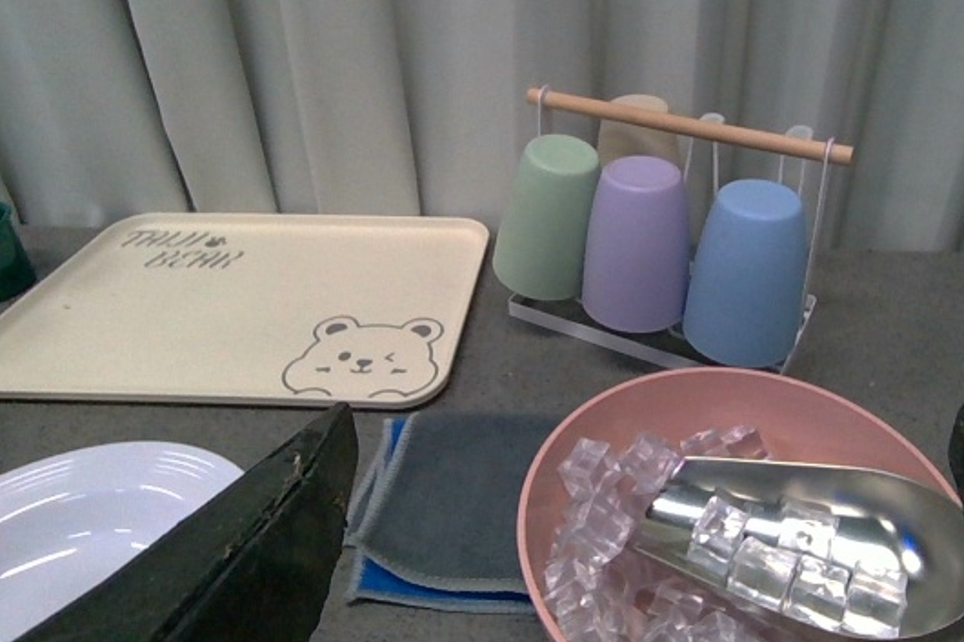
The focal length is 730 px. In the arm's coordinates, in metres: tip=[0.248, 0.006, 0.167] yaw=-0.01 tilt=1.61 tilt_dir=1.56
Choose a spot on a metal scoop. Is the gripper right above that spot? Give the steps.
Metal scoop: pixel (895, 522)
Where the gripper would land: below the image
Gap right in the image: about 0.125 m
Gap up in the image: about 0.144 m
Image right, in the arm's axes = (cos(yaw), sin(yaw)) = (cos(-0.01), sin(-0.01)) = (1.000, -0.010)
Image up, in the arm's axes = (-sin(yaw), cos(yaw)) = (0.010, 1.000)
Move = gap right * image right + gap up * image up = 0.125 * (1.000, -0.010) + 0.144 * (0.010, 1.000) = (0.126, 0.143) m
New position = tip + move = (0.248, 0.006) + (0.126, 0.143) = (0.374, 0.149) m
Length of the move = sqrt(0.126^2 + 0.143^2) = 0.191 m
Lined up (within 0.02 m)? 0.191 >= 0.02, so no
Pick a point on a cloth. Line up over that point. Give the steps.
Cloth: pixel (435, 504)
Where the gripper would land: below the image
Gap right in the image: about -0.099 m
Gap up in the image: about 0.235 m
Image right, in the arm's axes = (cos(yaw), sin(yaw)) = (cos(-0.01), sin(-0.01)) = (1.000, -0.010)
Image up, in the arm's axes = (-sin(yaw), cos(yaw)) = (0.010, 1.000)
Move = gap right * image right + gap up * image up = -0.099 * (1.000, -0.010) + 0.235 * (0.010, 1.000) = (-0.097, 0.236) m
New position = tip + move = (0.248, 0.006) + (-0.097, 0.236) = (0.151, 0.242) m
Length of the move = sqrt((-0.097)^2 + 0.236^2) = 0.255 m
Lined up before moving (within 0.02 m)? 0.255 >= 0.02, so no
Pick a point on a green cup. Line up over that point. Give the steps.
Green cup: pixel (539, 246)
Where the gripper would land: below the image
Gap right in the image: about -0.041 m
Gap up in the image: about 0.388 m
Image right, in the arm's axes = (cos(yaw), sin(yaw)) = (cos(-0.01), sin(-0.01)) = (1.000, -0.010)
Image up, in the arm's axes = (-sin(yaw), cos(yaw)) = (0.010, 1.000)
Move = gap right * image right + gap up * image up = -0.041 * (1.000, -0.010) + 0.388 * (0.010, 1.000) = (-0.037, 0.388) m
New position = tip + move = (0.248, 0.006) + (-0.037, 0.388) = (0.211, 0.394) m
Length of the move = sqrt((-0.037)^2 + 0.388^2) = 0.390 m
Lined up before moving (within 0.02 m)? 0.390 >= 0.02, so no
